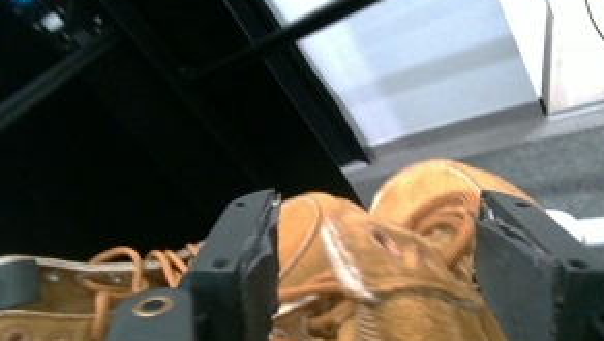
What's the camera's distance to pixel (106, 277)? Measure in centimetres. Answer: Along the camera's viewing axis, pixel (106, 277) is 27.7 cm out.
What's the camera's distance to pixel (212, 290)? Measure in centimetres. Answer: Along the camera's viewing axis, pixel (212, 290) is 7.4 cm out.
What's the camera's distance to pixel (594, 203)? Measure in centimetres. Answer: Along the camera's viewing axis, pixel (594, 203) is 116.2 cm out.
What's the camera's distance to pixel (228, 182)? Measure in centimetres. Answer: Along the camera's viewing axis, pixel (228, 182) is 149.9 cm out.
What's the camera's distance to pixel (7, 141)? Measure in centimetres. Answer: Along the camera's viewing axis, pixel (7, 141) is 110.5 cm out.
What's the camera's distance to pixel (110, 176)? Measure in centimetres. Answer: Along the camera's viewing axis, pixel (110, 176) is 128.0 cm out.
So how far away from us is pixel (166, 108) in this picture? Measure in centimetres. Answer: Looking through the camera, pixel (166, 108) is about 139.1 cm away.
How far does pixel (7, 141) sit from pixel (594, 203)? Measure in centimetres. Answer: The estimated distance from pixel (7, 141) to pixel (594, 203) is 149.3 cm.
